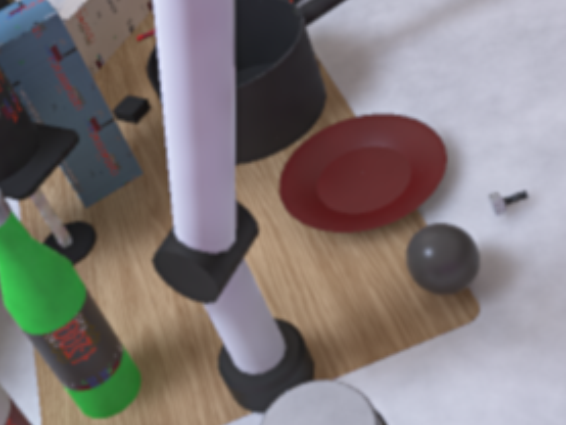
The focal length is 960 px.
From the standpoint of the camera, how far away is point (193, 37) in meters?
0.489

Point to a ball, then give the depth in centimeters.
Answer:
[442,258], 75.7 centimeters

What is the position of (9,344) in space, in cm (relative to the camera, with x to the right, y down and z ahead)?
(-26.0, 12.5, 89.9)

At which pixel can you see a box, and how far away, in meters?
[62, 95], 0.923 meters

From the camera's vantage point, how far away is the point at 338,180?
919 mm

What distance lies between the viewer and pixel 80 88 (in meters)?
0.930

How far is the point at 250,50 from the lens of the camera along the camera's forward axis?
1.078m

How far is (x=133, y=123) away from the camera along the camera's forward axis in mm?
1090

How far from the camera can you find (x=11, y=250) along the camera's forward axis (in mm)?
686

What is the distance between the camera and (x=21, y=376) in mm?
865

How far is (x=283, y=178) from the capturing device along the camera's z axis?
0.926m
